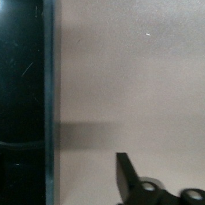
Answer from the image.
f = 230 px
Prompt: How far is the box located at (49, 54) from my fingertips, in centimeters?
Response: 10.1

